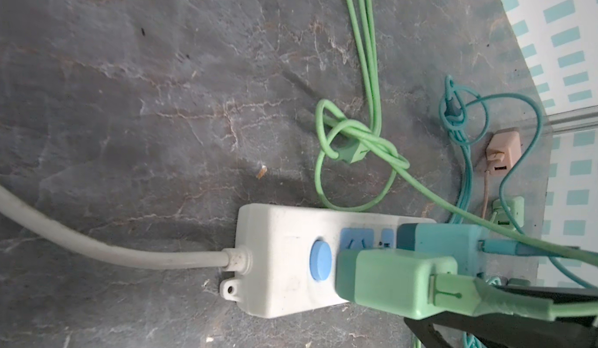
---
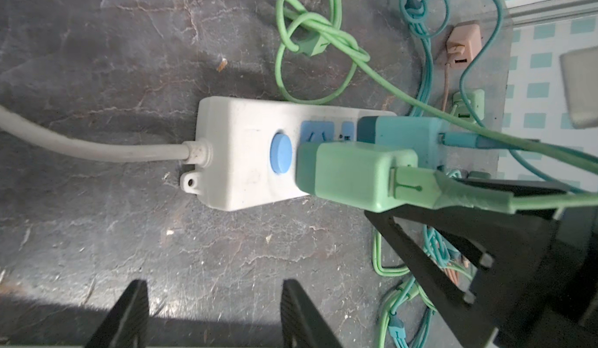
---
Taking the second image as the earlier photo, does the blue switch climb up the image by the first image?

no

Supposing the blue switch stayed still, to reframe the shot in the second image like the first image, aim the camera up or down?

up

